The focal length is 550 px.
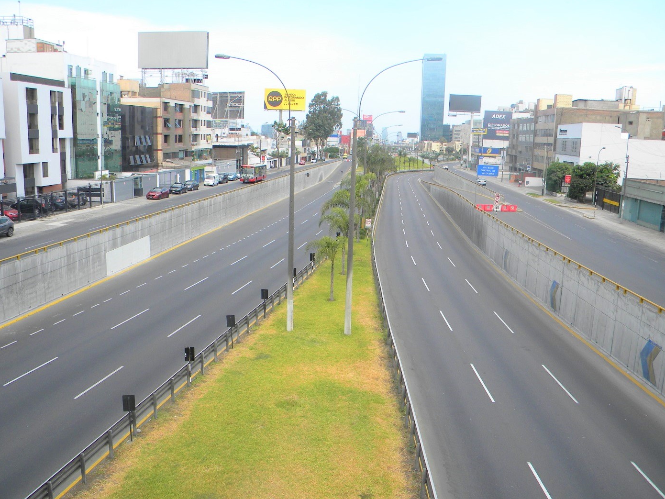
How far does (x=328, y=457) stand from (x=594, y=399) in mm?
9541

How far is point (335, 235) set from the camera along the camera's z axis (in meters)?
52.0

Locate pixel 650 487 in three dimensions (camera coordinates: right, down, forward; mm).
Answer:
(7602, 5686, 13147)

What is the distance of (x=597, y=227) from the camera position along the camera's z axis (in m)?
55.5

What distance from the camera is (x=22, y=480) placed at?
43.6ft

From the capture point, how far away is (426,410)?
55.9 feet

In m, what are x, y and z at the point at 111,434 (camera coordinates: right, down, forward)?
(-5.57, 4.66, 13.88)

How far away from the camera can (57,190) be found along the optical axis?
60547 mm

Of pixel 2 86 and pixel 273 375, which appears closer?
pixel 273 375

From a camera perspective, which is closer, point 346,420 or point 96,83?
point 346,420

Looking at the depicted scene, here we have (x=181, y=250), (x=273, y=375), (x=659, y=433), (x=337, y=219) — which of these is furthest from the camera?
(x=181, y=250)

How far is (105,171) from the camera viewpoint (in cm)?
7343

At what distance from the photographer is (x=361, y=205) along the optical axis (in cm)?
4545

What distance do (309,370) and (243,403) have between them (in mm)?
3486

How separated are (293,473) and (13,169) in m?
52.2

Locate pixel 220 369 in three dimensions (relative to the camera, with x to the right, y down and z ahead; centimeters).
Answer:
(-401, 431, 1977)

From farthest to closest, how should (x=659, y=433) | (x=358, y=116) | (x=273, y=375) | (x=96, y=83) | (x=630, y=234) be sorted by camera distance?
1. (x=96, y=83)
2. (x=630, y=234)
3. (x=358, y=116)
4. (x=273, y=375)
5. (x=659, y=433)

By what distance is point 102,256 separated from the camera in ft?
109

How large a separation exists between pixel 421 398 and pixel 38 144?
173 ft

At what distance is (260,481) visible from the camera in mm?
12938

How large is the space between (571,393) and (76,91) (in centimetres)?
6931

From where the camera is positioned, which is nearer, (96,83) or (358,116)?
(358,116)

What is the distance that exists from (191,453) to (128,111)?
74359 millimetres
